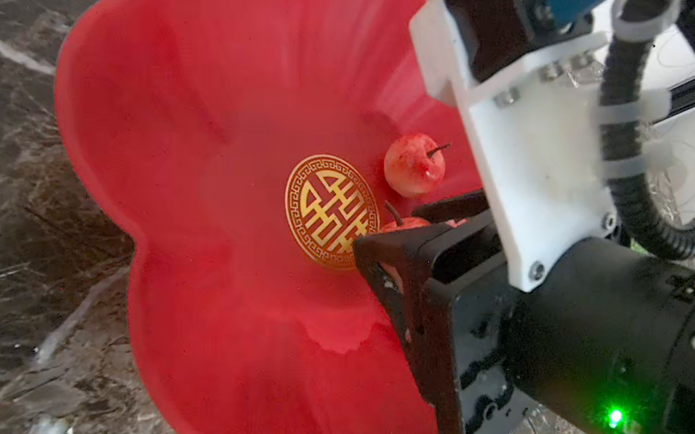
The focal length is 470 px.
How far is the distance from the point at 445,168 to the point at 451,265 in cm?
12.8

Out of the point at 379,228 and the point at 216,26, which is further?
the point at 379,228

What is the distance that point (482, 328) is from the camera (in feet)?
0.467

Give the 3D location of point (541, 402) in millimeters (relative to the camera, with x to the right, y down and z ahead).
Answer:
(64, 57, 149)

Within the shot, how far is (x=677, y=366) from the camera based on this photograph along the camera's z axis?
0.358 ft

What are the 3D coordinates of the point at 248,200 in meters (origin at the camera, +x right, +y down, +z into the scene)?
(-0.044, -0.007, 0.222)

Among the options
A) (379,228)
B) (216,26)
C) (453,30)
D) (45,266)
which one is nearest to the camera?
(453,30)

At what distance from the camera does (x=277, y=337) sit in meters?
0.209

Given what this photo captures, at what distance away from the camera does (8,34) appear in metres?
0.187

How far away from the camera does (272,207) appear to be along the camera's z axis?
0.754 feet

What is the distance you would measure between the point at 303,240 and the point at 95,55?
115 mm

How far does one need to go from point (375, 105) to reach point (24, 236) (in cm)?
18.3

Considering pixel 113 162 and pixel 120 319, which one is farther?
pixel 120 319

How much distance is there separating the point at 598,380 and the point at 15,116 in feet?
0.684

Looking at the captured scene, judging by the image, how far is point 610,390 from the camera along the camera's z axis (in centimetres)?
12.2

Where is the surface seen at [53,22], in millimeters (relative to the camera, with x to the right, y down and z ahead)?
(-113, -71, 197)

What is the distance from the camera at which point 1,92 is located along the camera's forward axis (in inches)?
7.09

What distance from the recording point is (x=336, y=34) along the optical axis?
0.854 feet

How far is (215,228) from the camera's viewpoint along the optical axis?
0.207m

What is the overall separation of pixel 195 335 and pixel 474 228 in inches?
3.90

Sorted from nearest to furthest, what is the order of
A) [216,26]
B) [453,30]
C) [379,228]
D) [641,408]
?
[641,408] < [453,30] < [216,26] < [379,228]

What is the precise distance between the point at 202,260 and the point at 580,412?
142 millimetres
